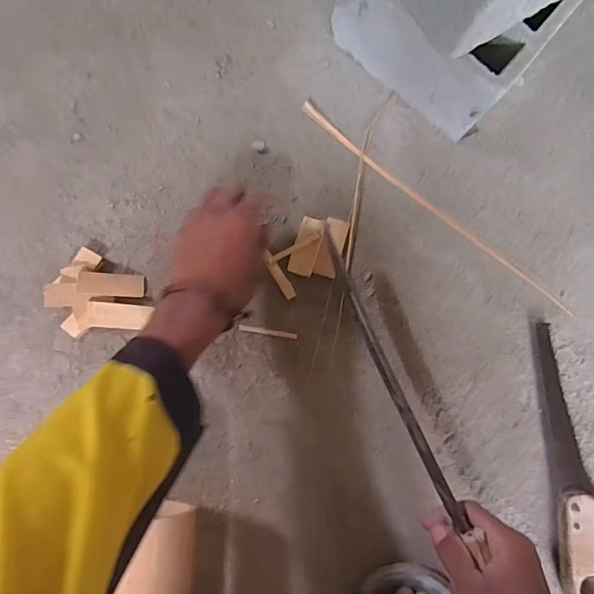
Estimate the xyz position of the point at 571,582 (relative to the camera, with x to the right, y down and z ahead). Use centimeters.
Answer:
(27.7, 28.8, 44.9)

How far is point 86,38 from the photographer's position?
502 millimetres

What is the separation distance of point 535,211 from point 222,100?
38.7 cm

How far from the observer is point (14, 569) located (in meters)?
0.197

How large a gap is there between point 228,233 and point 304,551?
321 millimetres

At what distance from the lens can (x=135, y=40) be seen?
0.508 metres

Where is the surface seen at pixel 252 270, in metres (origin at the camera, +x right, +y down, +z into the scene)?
(-0.038, -0.022, 0.374)

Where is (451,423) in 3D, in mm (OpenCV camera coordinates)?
(167, 137, 481)

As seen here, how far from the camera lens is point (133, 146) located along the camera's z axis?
0.493 meters

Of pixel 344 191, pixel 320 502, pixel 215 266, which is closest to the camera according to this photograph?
pixel 215 266

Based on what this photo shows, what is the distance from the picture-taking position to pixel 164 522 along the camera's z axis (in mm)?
358

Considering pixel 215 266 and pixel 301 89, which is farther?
pixel 301 89

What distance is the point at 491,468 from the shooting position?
1.566ft

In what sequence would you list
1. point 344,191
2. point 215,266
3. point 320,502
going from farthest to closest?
1. point 344,191
2. point 320,502
3. point 215,266

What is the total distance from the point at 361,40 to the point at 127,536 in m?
0.518

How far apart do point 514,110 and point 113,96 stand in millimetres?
471

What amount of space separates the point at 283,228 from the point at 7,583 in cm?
37.7

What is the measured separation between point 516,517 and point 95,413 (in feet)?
1.453

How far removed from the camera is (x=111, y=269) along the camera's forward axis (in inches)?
18.45

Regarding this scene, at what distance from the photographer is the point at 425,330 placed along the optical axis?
49.5 centimetres

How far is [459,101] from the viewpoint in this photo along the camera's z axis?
47.2 centimetres
